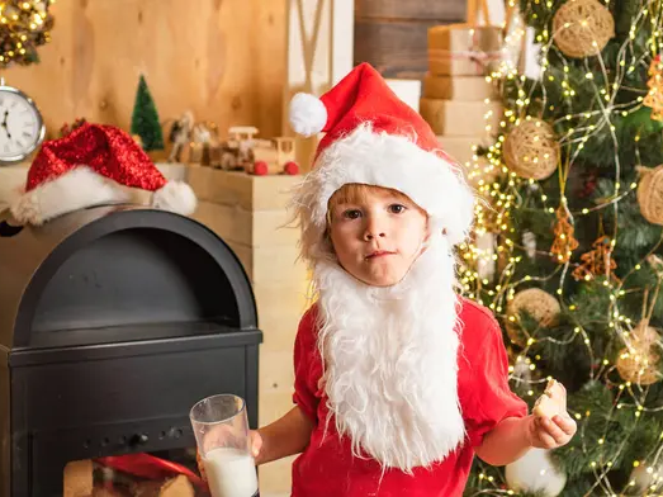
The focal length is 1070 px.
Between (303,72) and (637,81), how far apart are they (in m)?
1.05

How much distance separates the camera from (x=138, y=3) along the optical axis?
3.41m

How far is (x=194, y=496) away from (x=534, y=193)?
4.05 ft

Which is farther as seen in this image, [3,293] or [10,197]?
[10,197]

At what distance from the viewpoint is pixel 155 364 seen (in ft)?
8.31

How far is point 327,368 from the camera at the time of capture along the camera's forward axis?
74.4 inches

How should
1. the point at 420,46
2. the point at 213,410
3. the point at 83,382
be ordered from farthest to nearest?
the point at 420,46 → the point at 83,382 → the point at 213,410

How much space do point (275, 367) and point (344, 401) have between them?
1.42m

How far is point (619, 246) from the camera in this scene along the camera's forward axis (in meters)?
2.88

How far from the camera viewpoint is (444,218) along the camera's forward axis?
6.13 feet

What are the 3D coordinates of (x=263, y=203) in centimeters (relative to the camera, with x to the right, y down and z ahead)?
(-20, -13, 312)

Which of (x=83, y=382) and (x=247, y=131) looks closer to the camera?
(x=83, y=382)

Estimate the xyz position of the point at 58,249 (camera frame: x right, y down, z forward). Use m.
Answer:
(-0.61, 0.00, 2.41)

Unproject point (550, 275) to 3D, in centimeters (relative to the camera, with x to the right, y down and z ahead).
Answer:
(60, 8, 295)

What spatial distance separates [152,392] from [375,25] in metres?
1.74

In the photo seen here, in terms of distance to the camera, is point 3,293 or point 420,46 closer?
point 3,293

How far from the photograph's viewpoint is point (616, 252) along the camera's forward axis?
9.54 ft

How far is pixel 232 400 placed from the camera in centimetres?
175

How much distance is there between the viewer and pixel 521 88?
2.93m

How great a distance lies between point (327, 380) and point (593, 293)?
4.02 ft

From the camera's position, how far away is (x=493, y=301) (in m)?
3.02

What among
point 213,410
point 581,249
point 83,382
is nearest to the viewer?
point 213,410

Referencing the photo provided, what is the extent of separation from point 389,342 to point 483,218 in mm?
1264
